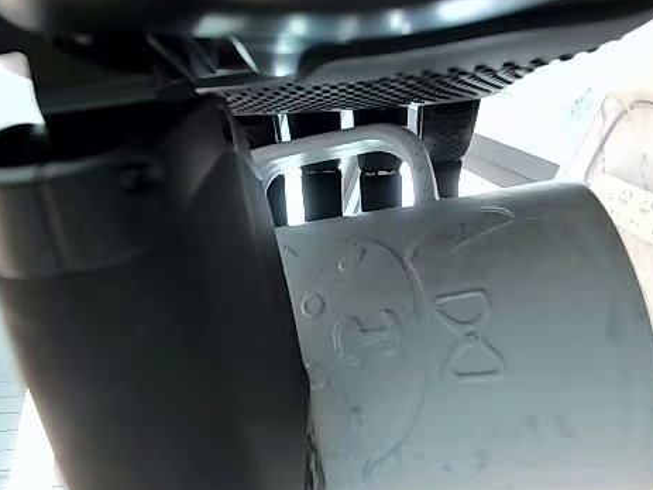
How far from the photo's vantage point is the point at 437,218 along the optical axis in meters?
0.094

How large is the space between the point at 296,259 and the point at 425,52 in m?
0.051

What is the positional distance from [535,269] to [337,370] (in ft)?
0.145

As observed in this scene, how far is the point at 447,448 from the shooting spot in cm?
8.1

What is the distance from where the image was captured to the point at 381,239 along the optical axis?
0.093 metres

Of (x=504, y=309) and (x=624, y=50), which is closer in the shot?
(x=504, y=309)

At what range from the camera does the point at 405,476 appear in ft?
0.265

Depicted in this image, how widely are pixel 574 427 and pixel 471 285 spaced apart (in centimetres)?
3.2

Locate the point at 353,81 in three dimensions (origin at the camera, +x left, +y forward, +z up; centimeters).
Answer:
(-0.5, 7.1, 2.8)

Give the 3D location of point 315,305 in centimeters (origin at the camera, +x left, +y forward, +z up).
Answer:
(0.2, 8.9, -1.3)

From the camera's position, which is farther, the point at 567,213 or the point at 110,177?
the point at 567,213

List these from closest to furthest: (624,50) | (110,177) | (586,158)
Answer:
(110,177) → (624,50) → (586,158)

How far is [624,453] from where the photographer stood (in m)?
0.080

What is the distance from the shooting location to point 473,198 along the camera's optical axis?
9.6cm

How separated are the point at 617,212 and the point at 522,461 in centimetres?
87.4

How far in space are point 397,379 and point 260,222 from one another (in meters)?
0.040

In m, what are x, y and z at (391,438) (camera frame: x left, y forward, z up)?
(-0.012, 0.081, -0.037)

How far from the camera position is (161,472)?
5.6 cm

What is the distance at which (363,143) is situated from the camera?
0.110 meters

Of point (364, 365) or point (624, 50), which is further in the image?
point (624, 50)

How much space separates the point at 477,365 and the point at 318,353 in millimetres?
31

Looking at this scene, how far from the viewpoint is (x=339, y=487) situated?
0.269 ft

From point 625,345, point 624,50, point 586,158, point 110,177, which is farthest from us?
point 586,158
